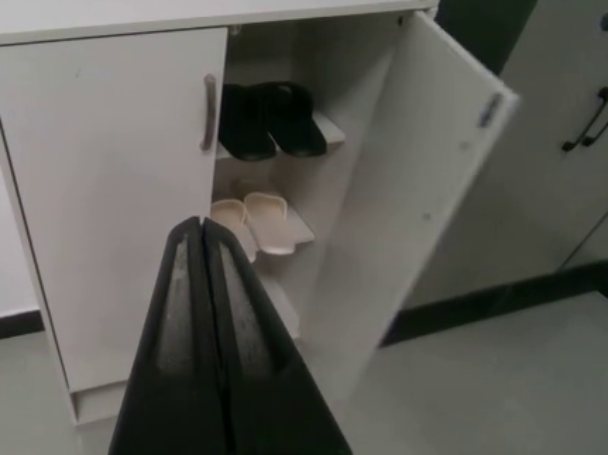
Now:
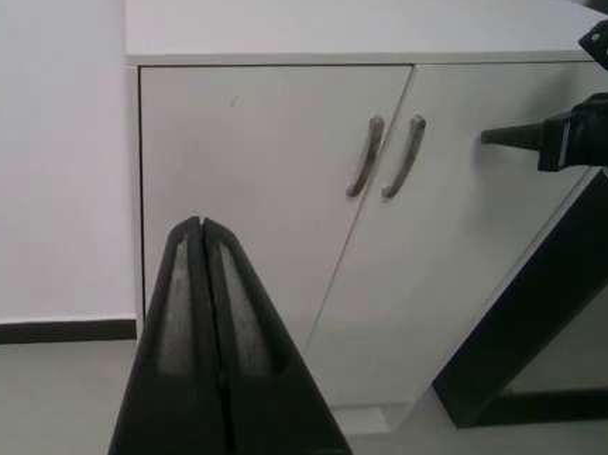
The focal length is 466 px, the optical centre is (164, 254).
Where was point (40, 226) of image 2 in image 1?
out of view
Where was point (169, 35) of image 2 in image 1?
[8, 17]
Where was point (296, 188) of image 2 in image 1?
[154, 148]
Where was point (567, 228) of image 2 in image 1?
hidden
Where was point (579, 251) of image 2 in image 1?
hidden
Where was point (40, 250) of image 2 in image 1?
out of view
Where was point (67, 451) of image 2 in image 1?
out of view
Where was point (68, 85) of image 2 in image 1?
out of view
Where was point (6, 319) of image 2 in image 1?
out of view
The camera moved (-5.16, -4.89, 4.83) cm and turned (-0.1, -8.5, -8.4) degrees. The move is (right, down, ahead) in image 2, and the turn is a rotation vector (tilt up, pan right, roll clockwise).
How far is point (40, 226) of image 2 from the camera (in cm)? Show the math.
In image 1: out of view, so can't triangulate
Estimated depth: about 83.8 cm
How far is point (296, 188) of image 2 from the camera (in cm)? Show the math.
In image 1: (154, 148)
Lens distortion: small
Corrected for the turn = (154, 148) rotated by (0.1, 8.5, 8.4) degrees = (239, 151)
Parallax in x = 239 - 296 = -57 px
Pixels from centre = 239 - 164 = 75 px
Depth = (focal length * move right - pixels from centre * move ahead) / parallax = (466 * (-5.16) - 75 * 4.83) / (-57) = (-2404.56 - 362.25) / (-57) = -2766.81 / (-57) = 48.5 cm
